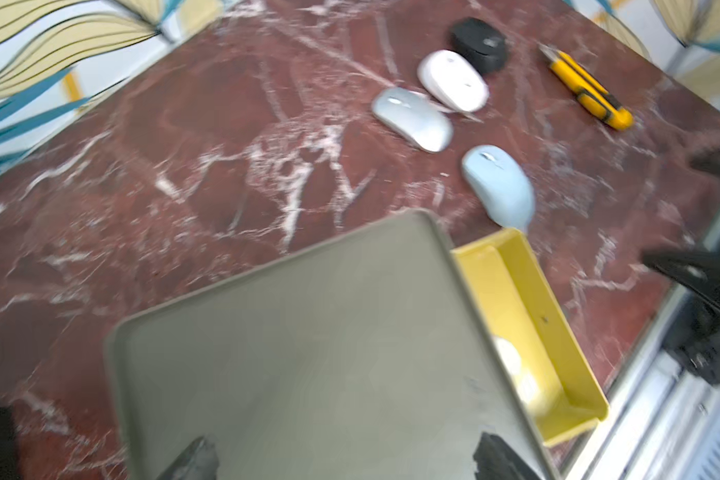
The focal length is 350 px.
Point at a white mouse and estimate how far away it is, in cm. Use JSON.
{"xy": [451, 79], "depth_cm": 48.2}
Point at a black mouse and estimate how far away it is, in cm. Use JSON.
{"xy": [478, 41], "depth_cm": 50.4}
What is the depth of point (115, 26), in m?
0.462
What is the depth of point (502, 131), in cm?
49.5
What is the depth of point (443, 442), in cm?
18.9
